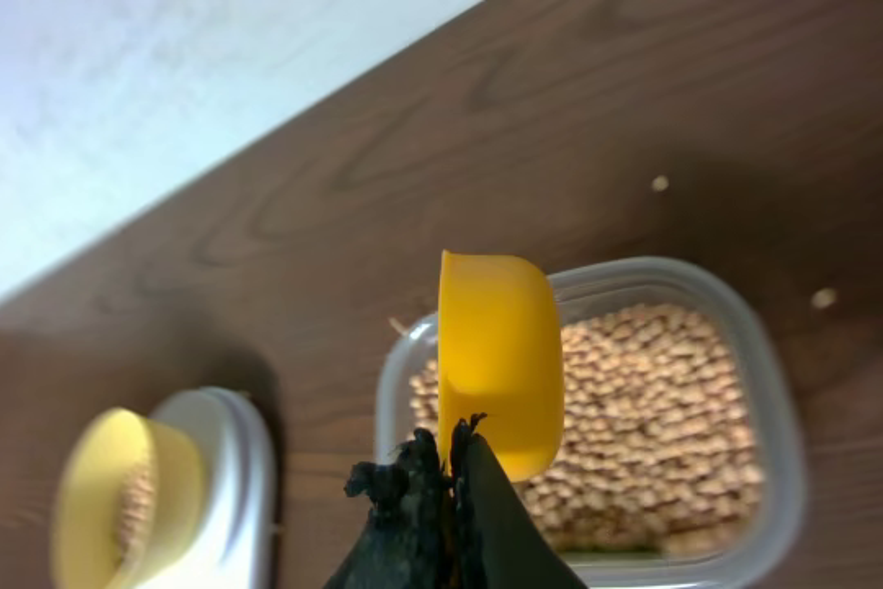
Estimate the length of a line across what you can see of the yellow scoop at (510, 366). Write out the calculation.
Actual size ≈ 2.9 cm
Edges: (439, 366), (561, 366)
Size in the image = 561 - 439 = 122 px
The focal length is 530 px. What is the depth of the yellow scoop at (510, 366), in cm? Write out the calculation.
Depth = focal length * actual size / size in the image = 530 * 2.9 / 122 = 12.6 cm
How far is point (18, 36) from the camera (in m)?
0.422
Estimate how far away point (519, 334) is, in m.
0.123
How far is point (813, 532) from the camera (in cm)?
20.4
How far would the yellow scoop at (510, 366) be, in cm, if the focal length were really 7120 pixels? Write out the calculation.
Depth = focal length * actual size / size in the image = 7120 * 2.9 / 122 = 169.2 cm
